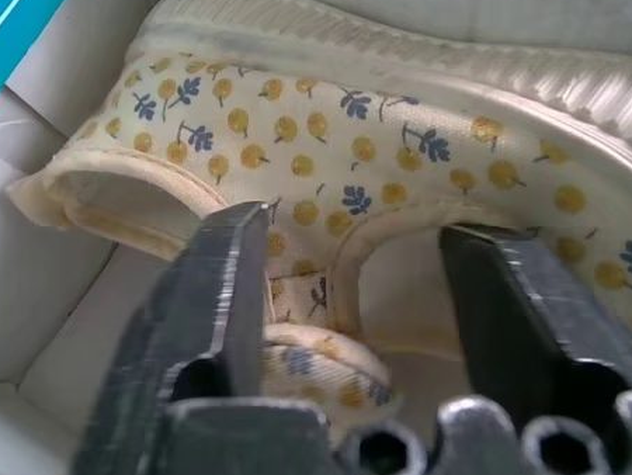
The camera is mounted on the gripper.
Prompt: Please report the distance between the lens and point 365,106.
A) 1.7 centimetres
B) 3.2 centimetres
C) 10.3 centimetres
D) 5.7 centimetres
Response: C)

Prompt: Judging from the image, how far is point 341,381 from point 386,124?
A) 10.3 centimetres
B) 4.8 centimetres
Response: B)

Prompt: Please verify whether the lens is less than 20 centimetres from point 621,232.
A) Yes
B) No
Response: A)

